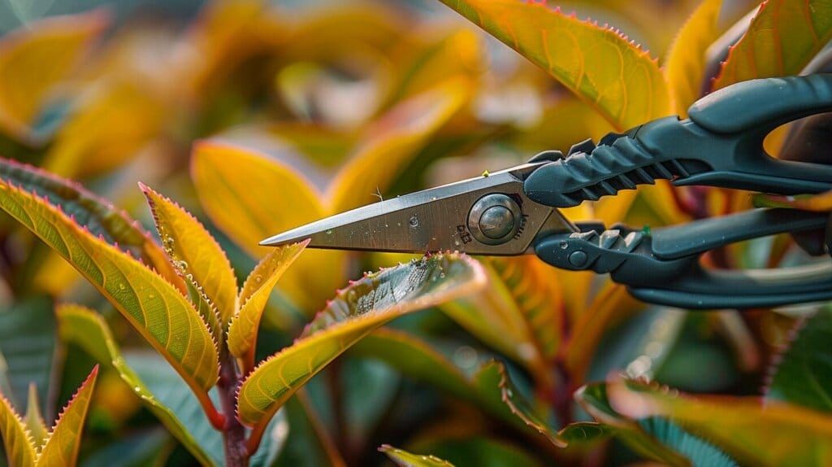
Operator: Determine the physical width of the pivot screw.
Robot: 1.1 centimeters.
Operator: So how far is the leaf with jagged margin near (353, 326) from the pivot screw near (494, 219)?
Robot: 4.3 centimeters.
